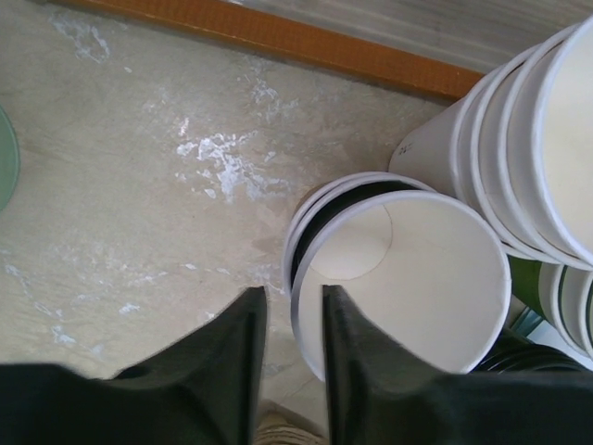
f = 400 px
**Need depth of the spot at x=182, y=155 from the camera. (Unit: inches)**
roughly 10.3 inches

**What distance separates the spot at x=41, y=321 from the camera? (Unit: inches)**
roughly 10.8 inches

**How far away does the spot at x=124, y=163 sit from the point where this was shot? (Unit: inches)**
roughly 10.2 inches

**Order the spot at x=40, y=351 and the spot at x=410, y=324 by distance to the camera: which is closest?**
the spot at x=410, y=324

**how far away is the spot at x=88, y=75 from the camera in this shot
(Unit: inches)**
roughly 9.8 inches

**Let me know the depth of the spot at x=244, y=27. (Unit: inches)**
roughly 8.9 inches

